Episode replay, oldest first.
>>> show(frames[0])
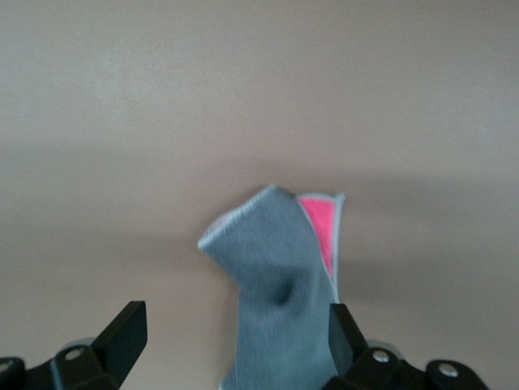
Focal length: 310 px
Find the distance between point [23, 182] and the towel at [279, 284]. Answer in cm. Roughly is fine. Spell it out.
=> twenty-five centimetres
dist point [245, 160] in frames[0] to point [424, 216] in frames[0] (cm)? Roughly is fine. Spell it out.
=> sixteen centimetres
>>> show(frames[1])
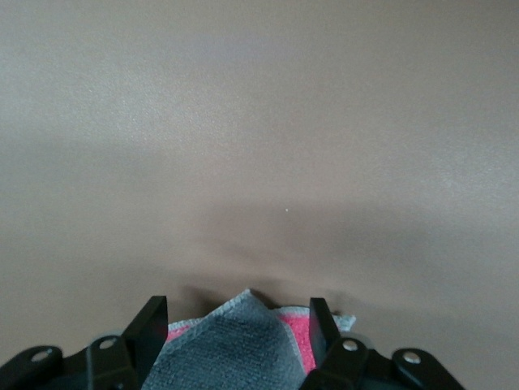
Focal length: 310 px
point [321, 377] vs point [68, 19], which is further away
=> point [68, 19]
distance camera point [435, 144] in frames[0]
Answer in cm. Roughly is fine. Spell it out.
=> twenty-six centimetres
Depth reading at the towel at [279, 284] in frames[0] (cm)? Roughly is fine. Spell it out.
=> twenty-six centimetres
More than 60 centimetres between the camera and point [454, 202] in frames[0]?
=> no
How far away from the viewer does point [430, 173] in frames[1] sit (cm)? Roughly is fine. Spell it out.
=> seventeen centimetres
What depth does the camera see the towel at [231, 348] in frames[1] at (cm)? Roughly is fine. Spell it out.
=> sixteen centimetres
